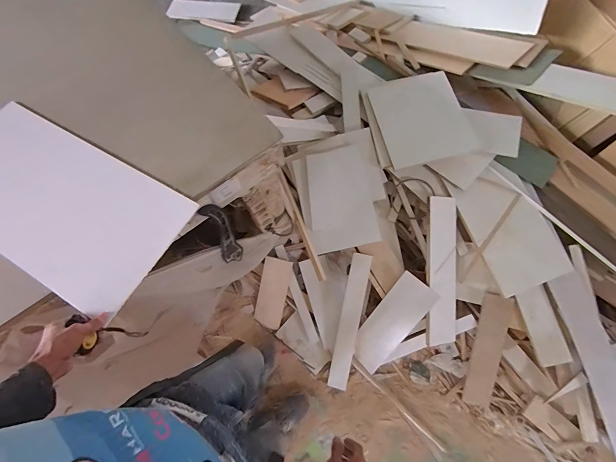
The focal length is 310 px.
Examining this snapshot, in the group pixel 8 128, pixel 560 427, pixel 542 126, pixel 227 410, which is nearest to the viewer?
pixel 227 410

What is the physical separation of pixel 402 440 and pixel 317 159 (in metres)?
1.123

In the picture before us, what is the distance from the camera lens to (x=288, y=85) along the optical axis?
4.795 feet

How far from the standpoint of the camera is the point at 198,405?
54.0 centimetres

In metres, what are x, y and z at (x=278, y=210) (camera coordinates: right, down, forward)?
(-0.108, -0.076, 1.138)

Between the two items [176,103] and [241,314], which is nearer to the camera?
[176,103]

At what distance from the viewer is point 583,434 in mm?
1118

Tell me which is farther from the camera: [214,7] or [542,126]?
[214,7]

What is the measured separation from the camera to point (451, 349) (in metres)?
1.253

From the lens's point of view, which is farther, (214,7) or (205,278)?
(214,7)

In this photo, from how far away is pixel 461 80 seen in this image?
1.330 meters

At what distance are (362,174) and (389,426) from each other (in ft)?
3.167

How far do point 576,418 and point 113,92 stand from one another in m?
1.896

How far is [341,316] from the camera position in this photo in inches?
50.06

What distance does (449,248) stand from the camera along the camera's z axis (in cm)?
116.1

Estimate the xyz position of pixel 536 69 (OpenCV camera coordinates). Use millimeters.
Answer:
(842, -597, 1161)

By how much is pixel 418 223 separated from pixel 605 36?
0.989 metres

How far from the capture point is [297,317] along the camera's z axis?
4.348 ft

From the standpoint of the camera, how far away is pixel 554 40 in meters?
1.286

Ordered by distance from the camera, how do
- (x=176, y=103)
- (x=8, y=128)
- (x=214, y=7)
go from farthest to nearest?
1. (x=214, y=7)
2. (x=176, y=103)
3. (x=8, y=128)

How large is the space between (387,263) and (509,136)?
665 millimetres

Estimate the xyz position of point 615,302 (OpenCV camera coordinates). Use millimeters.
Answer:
(1291, 299, 1321)

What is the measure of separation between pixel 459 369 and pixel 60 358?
1.274 metres
